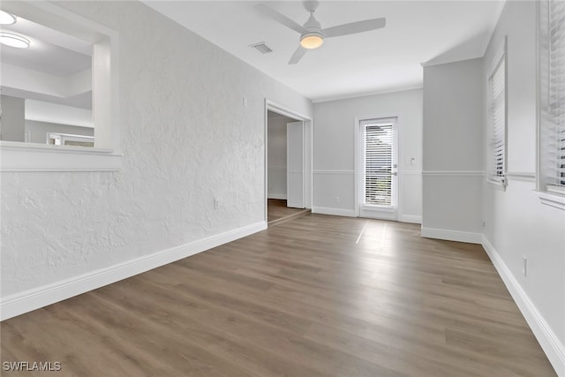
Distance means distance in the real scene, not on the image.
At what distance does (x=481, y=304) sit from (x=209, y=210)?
109 inches

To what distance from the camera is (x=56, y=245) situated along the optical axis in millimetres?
1921

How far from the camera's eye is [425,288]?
2.10 m

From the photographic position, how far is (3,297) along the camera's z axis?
166 cm

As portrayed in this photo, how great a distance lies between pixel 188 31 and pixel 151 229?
7.19 feet

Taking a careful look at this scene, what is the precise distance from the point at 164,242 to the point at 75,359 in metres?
1.42

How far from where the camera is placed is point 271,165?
7.96 metres

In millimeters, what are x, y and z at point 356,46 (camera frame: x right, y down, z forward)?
(925, -1783, 3234)

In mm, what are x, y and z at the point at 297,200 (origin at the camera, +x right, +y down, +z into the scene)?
(368, 294, 6137)

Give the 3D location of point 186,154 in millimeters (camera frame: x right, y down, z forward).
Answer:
(-1076, -387, 2896)

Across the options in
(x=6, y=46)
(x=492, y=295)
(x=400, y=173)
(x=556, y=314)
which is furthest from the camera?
(x=400, y=173)

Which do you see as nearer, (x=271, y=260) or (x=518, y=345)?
(x=518, y=345)

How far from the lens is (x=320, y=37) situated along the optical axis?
95.0 inches

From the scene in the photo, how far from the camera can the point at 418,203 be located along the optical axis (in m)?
4.86

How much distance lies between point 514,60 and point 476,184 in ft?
6.23

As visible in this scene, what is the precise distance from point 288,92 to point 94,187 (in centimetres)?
365

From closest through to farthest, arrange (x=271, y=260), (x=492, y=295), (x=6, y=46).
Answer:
(x=492, y=295) < (x=271, y=260) < (x=6, y=46)

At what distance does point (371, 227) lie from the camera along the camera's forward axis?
4461mm

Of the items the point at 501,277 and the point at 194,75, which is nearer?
the point at 501,277

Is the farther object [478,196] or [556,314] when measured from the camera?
[478,196]

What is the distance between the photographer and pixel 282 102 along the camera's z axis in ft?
15.3

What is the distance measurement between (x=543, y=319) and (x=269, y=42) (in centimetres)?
343

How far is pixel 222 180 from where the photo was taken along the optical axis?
3.42 m
